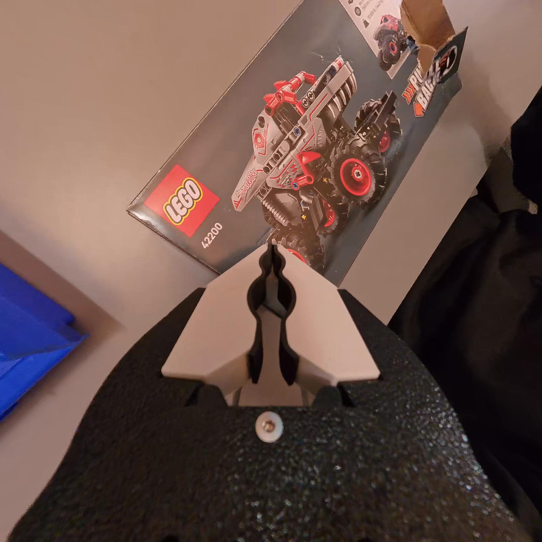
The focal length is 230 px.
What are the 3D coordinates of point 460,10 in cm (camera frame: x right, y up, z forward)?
(27.8, 38.3, 33.3)

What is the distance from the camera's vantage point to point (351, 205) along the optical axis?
0.554ft

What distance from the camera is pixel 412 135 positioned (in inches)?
7.78

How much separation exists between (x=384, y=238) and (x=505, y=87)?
14.45 inches

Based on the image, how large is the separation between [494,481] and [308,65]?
0.47 m

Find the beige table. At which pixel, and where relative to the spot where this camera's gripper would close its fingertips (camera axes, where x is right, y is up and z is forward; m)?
[102, 102], offset (-0.138, 0.124, 0.035)

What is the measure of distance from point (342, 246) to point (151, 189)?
0.13 m

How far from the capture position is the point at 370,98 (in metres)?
0.17

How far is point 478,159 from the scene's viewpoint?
0.37 m

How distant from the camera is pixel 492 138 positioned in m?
0.38

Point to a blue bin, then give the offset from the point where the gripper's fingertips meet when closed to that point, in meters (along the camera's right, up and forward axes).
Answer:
(32, 337), offset (-0.128, -0.050, -0.031)

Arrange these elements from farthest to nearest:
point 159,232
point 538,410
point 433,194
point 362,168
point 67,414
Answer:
point 433,194
point 538,410
point 67,414
point 362,168
point 159,232

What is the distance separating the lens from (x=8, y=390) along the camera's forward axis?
0.448 feet

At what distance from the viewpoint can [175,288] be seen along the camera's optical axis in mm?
216

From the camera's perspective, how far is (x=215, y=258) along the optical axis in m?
0.14

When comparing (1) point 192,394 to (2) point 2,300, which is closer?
(1) point 192,394

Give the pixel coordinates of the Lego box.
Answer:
[293, 141]

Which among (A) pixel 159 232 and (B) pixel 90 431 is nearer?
(B) pixel 90 431

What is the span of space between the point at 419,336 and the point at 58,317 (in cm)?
43.2

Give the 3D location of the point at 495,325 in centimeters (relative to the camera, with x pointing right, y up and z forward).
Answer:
(28.6, -7.0, 29.0)
